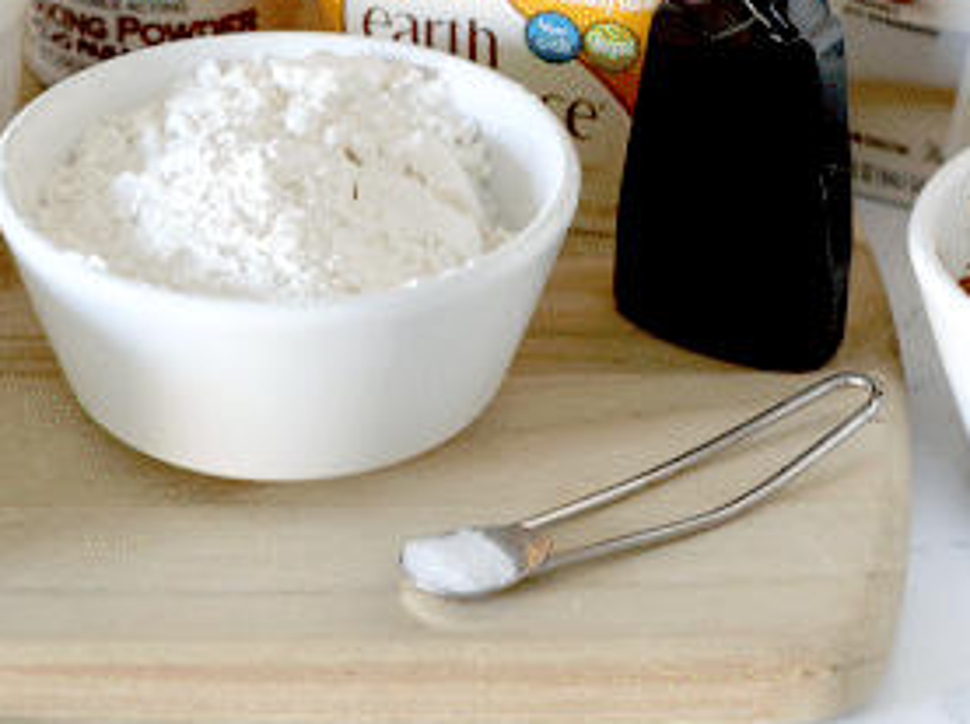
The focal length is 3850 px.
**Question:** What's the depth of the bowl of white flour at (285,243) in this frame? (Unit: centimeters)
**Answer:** 77.4

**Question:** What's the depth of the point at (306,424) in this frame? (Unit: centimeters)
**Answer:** 77.1

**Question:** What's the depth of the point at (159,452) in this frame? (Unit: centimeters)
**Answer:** 78.6

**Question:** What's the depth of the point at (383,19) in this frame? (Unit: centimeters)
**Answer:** 88.1

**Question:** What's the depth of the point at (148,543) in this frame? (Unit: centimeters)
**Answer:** 77.5

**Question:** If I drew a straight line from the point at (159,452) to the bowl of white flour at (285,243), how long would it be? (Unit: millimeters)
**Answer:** 52

